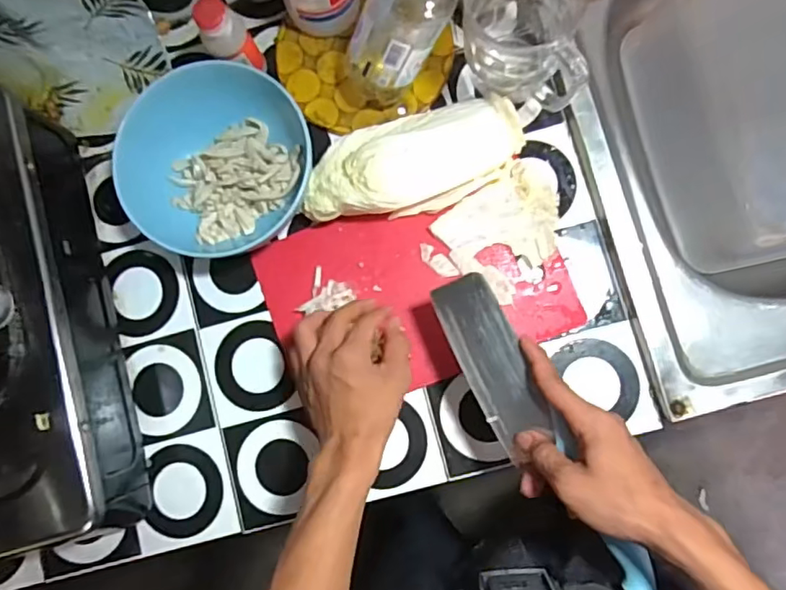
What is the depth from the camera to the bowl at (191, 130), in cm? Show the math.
Edges: (111, 158), (313, 158)
True span across the line of sight ≈ 18.7 cm
Apparent span = 313 - 111 = 202 px
Focal length ≈ 570 px
Distance from the camera = focal length * true span / apparent span = 570 * 18.7 / 202 = 52.8 cm
